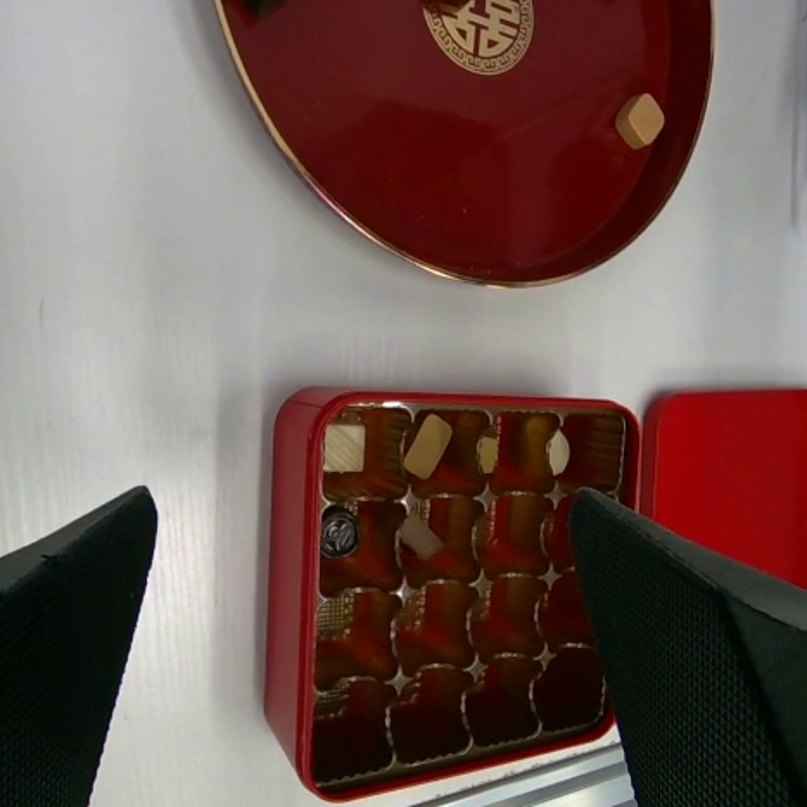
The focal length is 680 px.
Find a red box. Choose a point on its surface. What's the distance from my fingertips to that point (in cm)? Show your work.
Where the fingertips would meet: pixel (361, 502), depth ≈ 14.9 cm
Red box: pixel (441, 666), depth ≈ 34.5 cm
Forward = object depth − fingertip depth = 34.5 − 14.9 = 19.6 cm
Right of the fingertips ≈ 3.6 cm
Down from the fingertips ≈ 10.8 cm
Total distance = √(forward² + right² + down²) = √(19.6² + 3.6² + 10.8²) = 22.7 cm
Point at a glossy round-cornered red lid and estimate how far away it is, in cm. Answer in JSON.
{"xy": [453, 125], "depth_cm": 35.5}
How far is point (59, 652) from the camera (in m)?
0.102
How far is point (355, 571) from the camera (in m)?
0.339
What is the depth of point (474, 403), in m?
0.310
